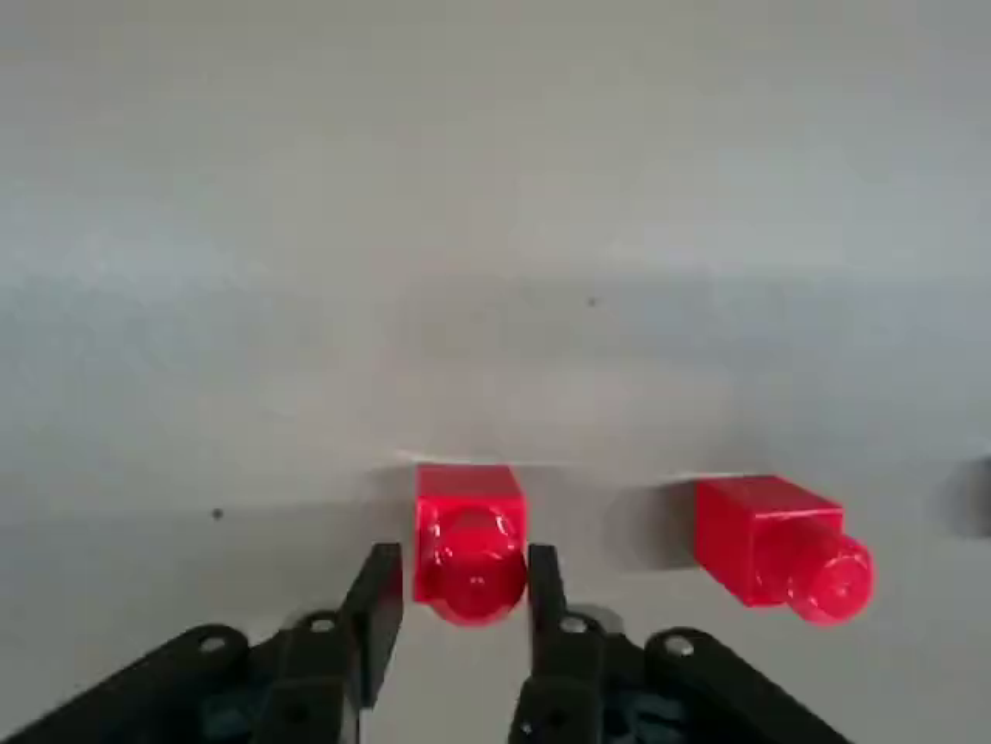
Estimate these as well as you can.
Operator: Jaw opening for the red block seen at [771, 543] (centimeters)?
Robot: 5.7 centimetres
